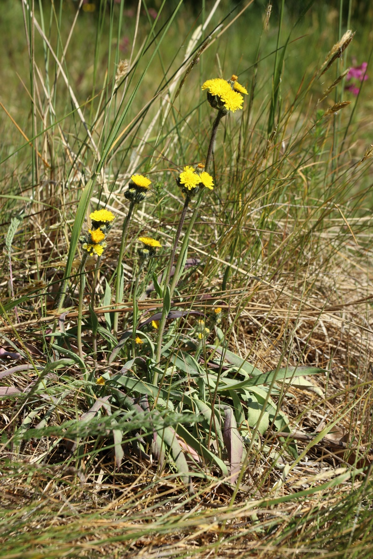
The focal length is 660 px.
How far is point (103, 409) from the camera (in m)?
0.552
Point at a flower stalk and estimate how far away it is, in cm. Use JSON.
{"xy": [222, 104], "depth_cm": 51.6}
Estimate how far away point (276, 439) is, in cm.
58.8
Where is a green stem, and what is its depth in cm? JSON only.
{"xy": [184, 245], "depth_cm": 55.2}
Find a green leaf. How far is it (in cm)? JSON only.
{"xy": [268, 378], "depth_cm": 58.3}
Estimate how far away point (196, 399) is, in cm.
56.9
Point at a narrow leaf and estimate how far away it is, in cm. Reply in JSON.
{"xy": [232, 443], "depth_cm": 54.6}
